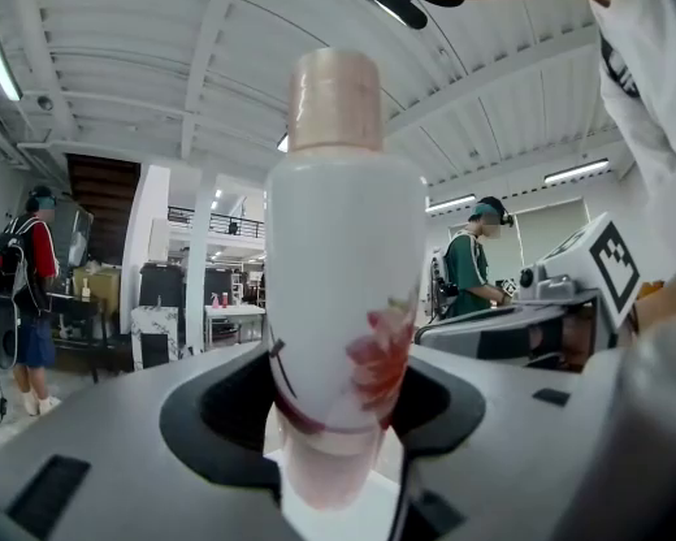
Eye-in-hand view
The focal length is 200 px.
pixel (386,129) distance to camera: 6.2 feet
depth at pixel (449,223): 16.6 feet
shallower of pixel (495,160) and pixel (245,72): pixel (245,72)
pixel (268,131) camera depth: 6.5 feet
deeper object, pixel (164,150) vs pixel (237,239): pixel (237,239)
